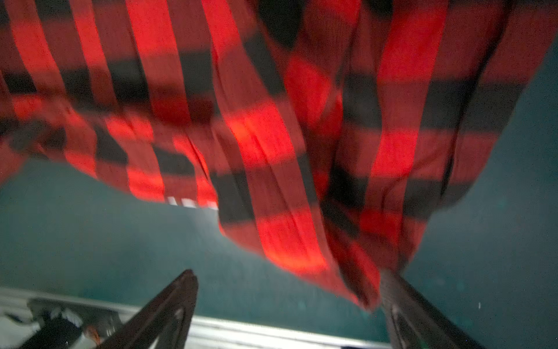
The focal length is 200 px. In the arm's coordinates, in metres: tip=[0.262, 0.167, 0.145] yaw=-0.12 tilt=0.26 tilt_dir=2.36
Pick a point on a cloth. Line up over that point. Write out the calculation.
Cloth: at (322, 117)
Where the gripper would land: (303, 179)
Error right in the image ≈ 0.016 m
Error up in the image ≈ 0.066 m
Image right, in the arm's axes = (cos(yaw), sin(yaw)) = (cos(-0.12), sin(-0.12)) = (0.993, -0.120)
Image up, in the arm's axes = (-sin(yaw), cos(yaw)) = (0.120, 0.993)
Move = error right × image right + error up × image up = 0.016 × (0.993, -0.120) + 0.066 × (0.120, 0.993) = (0.024, 0.064) m
Target = tip + move = (0.262, 0.167) + (0.024, 0.064) = (0.286, 0.231) m
Length of the move = √(0.024² + 0.064²) = 0.068 m
Lined up to begin with (within 0.02 m)? 0.068 ≥ 0.02, so no
